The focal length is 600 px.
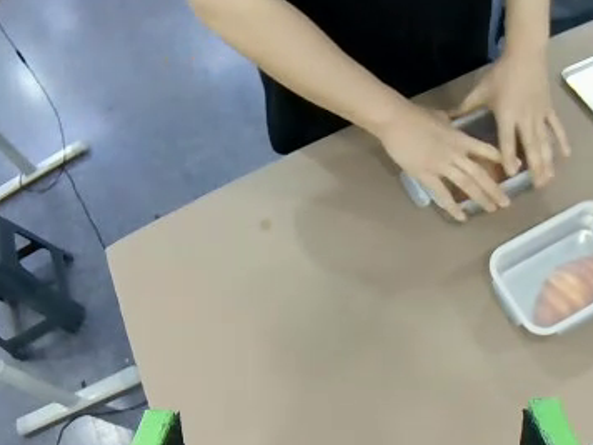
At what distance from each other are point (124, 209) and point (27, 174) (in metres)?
0.474

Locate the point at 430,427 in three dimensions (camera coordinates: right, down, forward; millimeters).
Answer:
(166, 257, 715)

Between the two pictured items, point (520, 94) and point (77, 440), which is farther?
point (77, 440)

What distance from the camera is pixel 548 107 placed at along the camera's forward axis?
0.768m

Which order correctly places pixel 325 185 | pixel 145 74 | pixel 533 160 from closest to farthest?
1. pixel 533 160
2. pixel 325 185
3. pixel 145 74

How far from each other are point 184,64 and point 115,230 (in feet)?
2.538

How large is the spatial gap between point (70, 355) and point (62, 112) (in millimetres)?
1094

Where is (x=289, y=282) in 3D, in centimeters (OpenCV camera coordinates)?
(-1.1, 8.5, 85.3)

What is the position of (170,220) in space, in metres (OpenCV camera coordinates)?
(-0.202, -0.004, 0.955)

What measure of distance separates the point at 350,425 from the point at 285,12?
0.527 metres

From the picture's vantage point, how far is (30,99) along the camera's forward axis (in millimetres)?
2570

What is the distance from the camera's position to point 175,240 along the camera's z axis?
93.5 cm

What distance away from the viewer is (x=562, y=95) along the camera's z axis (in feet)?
2.960

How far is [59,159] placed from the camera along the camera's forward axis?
2.276 meters

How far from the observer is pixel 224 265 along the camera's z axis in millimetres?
890

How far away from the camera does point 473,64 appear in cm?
101.5

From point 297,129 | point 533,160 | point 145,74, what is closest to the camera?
point 533,160

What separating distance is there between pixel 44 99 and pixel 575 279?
8.069ft

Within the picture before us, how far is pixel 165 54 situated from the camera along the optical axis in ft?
8.170

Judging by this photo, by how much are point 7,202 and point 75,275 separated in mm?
556

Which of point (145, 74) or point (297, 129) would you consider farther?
point (145, 74)

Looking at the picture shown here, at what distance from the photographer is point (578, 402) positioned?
0.680 m

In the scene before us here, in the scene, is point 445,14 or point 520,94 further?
point 445,14
